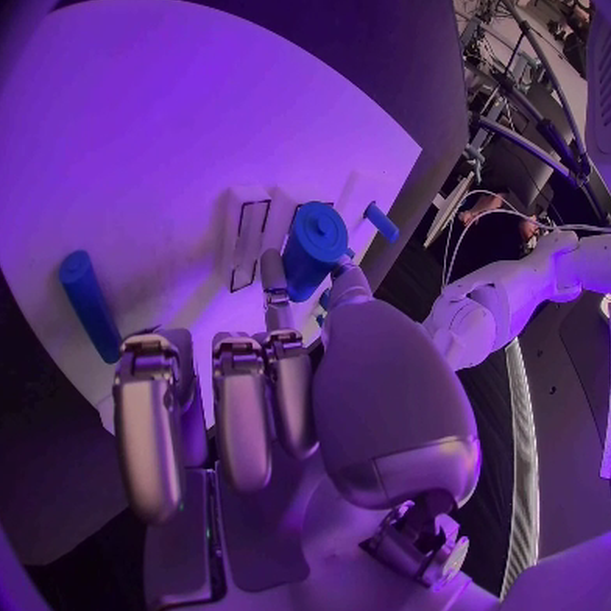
Question: Between the point at <183, 147> and the small blue peg at pixel <379, 220>, which is further from where the shot was taken?
Answer: The small blue peg at pixel <379, 220>

Question: Where along the depth axis is the point at <271, 105>, counting from the camera in m?
Answer: Roughly 0.086 meters

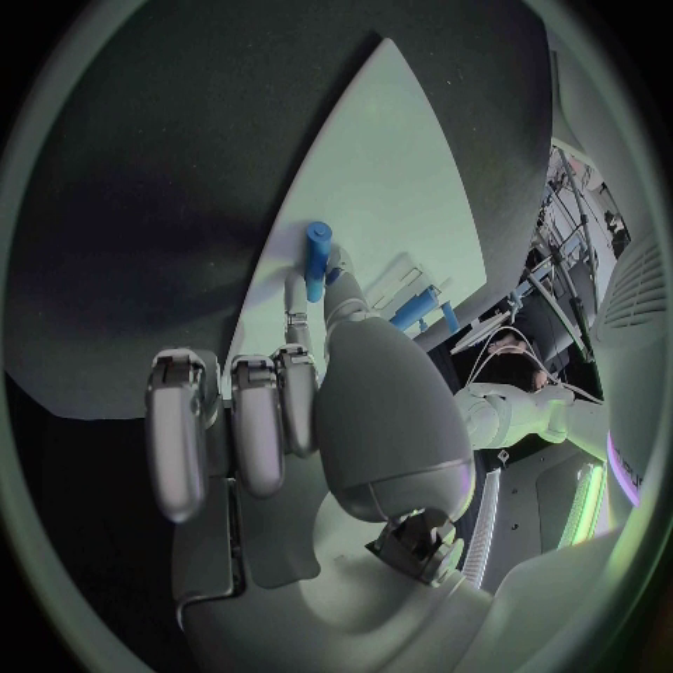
Question: Between the point at <269, 145> and the point at <321, 261>, which is further from where the shot was taken?
Answer: The point at <321, 261>

Question: Where along the depth axis is the board at pixel <398, 174>, counting from the camera in m?
Answer: Roughly 0.090 meters

